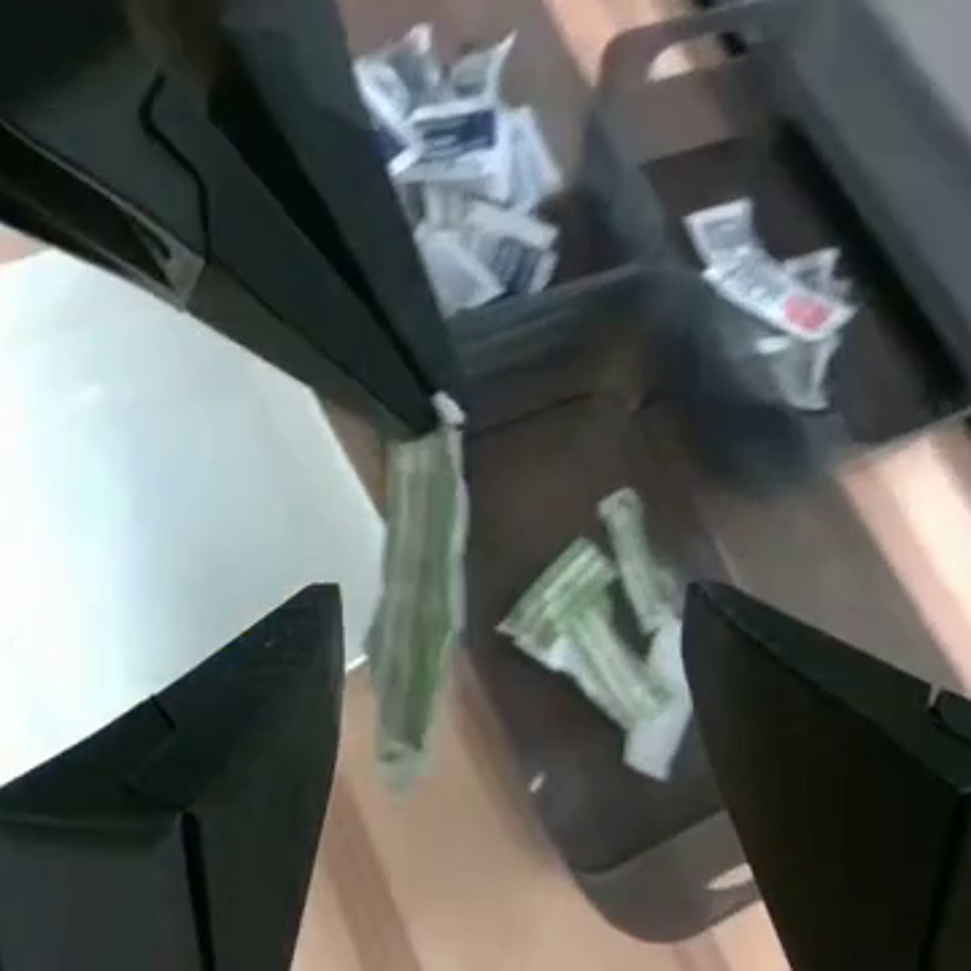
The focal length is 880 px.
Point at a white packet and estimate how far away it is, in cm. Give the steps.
Pixel: (505, 238)
Edges: (462, 225), (554, 271)
Size in the image = √((554 - 462)² + (271 - 225)²) = 103 px
Actual size ≈ 4.4 cm
Depth = focal length · actual size / size in the image = 880 · 4.4 / 103 = 37.6 cm
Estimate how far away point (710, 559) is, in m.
0.364
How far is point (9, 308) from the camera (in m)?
0.338
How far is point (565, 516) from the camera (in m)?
0.364
